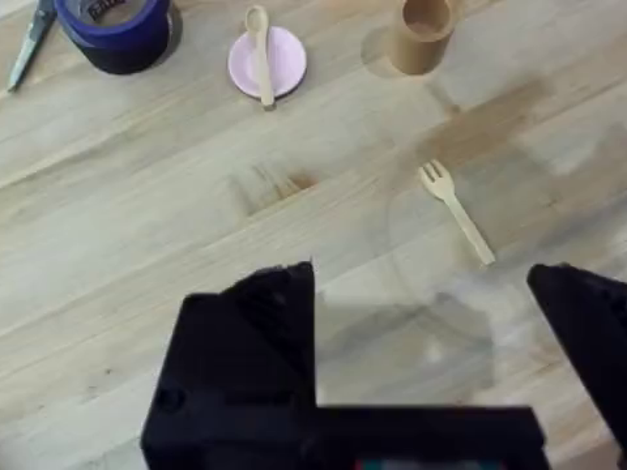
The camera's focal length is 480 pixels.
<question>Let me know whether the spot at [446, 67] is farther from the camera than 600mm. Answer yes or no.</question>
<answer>No</answer>
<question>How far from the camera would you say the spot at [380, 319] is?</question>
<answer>About 441mm</answer>
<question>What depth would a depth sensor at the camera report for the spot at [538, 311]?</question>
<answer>About 439mm</answer>
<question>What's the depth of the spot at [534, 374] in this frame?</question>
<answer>About 428mm</answer>
